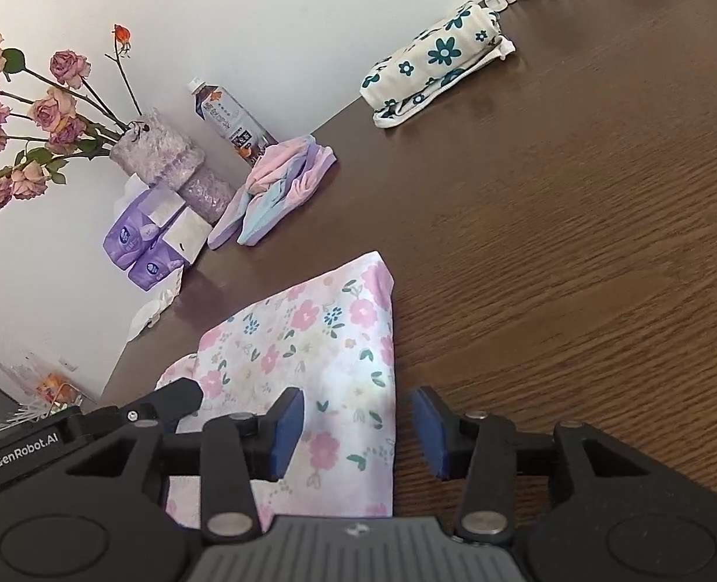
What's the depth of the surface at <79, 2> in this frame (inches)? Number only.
21.9
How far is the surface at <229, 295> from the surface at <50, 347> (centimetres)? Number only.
153.7
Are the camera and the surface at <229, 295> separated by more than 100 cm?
Nope.
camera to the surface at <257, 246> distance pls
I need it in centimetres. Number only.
48.9
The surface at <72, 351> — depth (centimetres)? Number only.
144.4
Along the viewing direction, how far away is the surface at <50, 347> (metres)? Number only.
1.456
